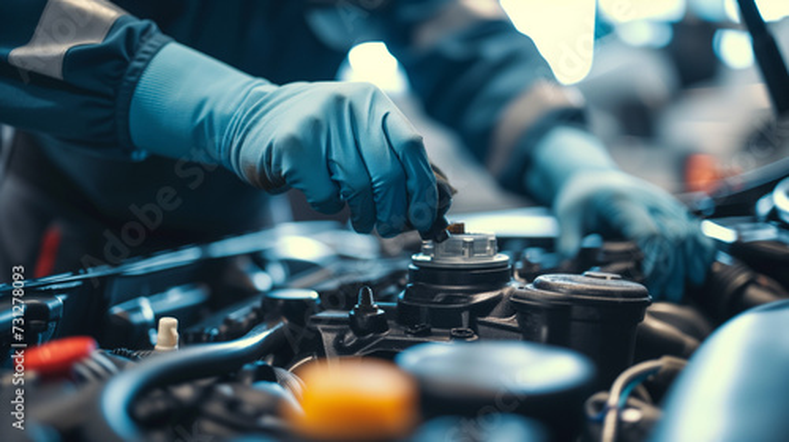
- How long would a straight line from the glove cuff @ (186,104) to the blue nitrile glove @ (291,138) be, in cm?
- 11.0 centimeters
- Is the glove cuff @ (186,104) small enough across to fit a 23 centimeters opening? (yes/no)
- yes
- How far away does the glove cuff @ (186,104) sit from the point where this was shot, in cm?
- 55.9 centimeters
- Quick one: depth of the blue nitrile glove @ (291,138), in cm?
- 49.4 centimeters
